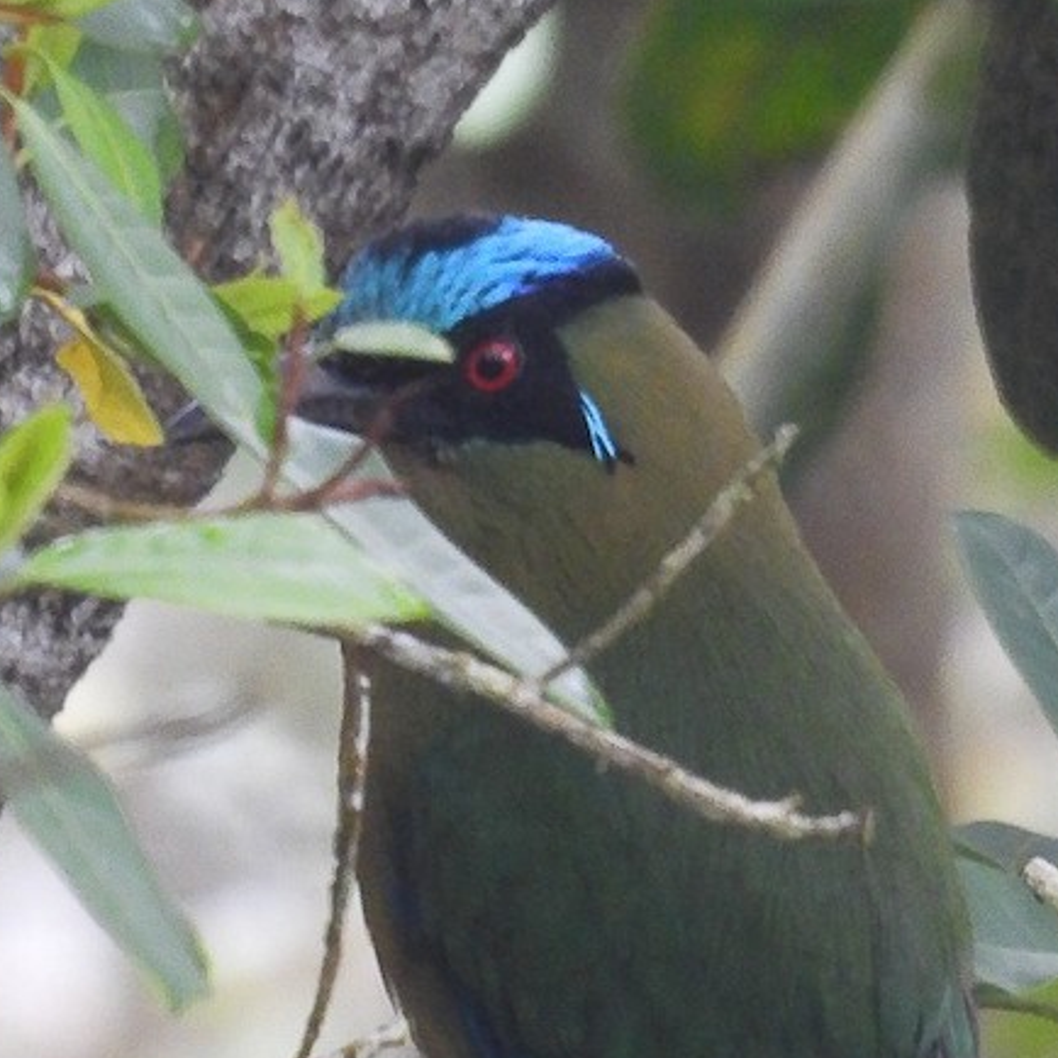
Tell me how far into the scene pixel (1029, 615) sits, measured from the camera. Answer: About 120.3 centimetres
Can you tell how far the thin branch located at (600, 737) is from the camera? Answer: About 91.7 centimetres
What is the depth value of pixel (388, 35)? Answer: About 118.5 centimetres
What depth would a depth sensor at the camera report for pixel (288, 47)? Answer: About 116.6 centimetres
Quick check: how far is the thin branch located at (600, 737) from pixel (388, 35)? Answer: About 32.3 centimetres
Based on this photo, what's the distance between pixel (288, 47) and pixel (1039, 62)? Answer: About 21.6 centimetres
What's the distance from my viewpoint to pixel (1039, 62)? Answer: About 126.8 centimetres
